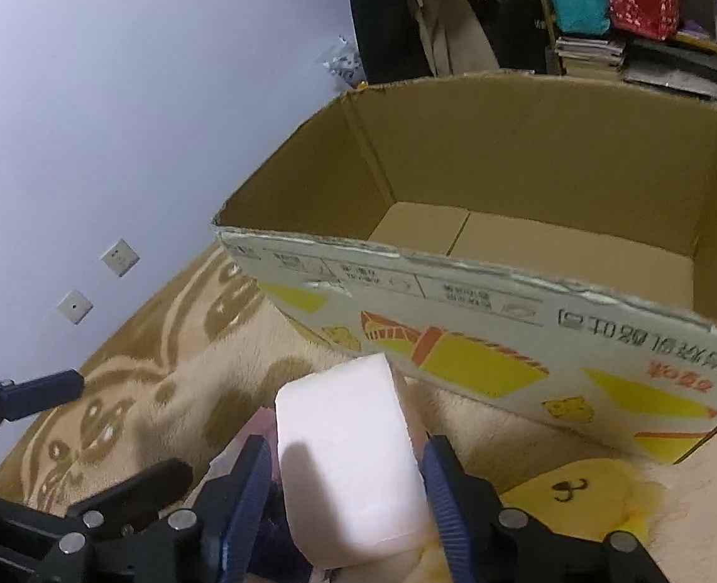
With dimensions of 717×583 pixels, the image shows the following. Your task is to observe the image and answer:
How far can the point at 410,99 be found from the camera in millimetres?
232

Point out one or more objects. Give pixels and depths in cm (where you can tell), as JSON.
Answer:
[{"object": "shelf", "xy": [682, 11]}, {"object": "yellow bear plush", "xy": [569, 514], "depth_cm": 9.4}, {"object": "open cardboard box", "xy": [550, 319], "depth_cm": 10.5}]

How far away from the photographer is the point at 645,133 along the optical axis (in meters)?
0.154

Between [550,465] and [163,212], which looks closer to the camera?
[550,465]

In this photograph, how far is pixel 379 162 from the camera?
29.2 cm

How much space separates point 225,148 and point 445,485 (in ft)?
3.871

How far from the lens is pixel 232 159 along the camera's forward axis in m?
1.105

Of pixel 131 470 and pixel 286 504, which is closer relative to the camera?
pixel 286 504

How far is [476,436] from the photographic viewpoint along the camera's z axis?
18.2 centimetres

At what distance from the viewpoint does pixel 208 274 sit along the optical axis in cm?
40.0

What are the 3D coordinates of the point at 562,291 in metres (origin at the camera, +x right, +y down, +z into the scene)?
(0.054, -0.001, 0.093)

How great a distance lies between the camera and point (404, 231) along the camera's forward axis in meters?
0.299

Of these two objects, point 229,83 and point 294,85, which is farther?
point 294,85

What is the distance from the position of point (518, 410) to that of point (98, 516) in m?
0.186

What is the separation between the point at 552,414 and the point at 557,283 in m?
0.094

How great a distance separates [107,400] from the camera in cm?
33.1

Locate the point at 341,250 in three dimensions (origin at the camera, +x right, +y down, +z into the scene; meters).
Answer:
(-0.006, -0.015, 0.137)

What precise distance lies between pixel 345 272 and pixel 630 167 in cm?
17.7
